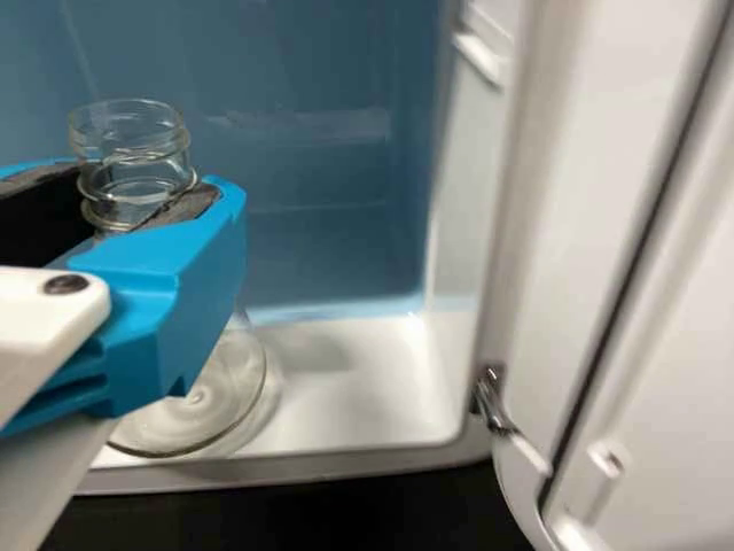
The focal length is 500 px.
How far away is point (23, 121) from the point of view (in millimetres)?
275

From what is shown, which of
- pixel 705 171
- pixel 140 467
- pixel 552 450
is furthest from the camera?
pixel 140 467

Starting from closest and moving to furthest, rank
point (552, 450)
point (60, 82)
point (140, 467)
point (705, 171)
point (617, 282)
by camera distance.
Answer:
point (705, 171) < point (617, 282) < point (552, 450) < point (140, 467) < point (60, 82)

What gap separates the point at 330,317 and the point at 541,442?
0.141 metres

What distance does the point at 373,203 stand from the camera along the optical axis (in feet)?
1.207

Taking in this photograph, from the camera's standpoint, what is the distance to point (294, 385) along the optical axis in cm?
25.9

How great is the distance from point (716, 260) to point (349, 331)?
192mm

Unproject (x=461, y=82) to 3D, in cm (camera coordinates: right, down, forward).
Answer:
(3.4, -6.9, 18.1)

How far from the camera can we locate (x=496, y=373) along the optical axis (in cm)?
20.9

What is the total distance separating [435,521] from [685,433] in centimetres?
12.4

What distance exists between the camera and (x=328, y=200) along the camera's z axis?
14.40 inches

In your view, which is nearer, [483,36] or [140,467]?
[483,36]

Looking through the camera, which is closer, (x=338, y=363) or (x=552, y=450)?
(x=552, y=450)

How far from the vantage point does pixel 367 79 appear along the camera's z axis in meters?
0.320

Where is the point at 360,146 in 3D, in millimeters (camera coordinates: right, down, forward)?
(-5, -89, 346)

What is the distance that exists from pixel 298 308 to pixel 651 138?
0.729 feet

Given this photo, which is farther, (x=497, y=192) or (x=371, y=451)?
(x=371, y=451)

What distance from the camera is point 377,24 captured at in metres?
0.302

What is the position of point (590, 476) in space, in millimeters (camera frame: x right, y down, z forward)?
(80, 73, 182)

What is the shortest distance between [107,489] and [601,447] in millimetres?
213

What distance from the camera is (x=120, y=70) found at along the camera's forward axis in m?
0.306

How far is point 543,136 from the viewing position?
14.3cm

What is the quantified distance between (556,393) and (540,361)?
0.012 metres
